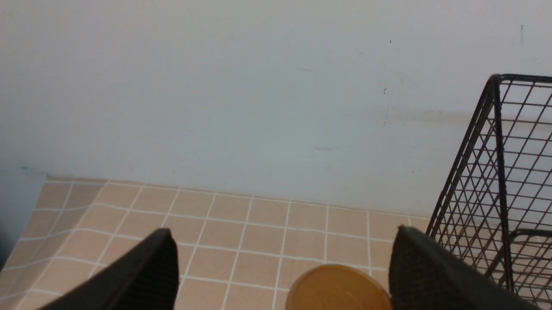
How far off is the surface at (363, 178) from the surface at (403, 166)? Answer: approx. 48mm
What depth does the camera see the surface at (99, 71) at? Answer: approx. 409mm
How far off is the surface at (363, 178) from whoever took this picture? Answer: approx. 460mm
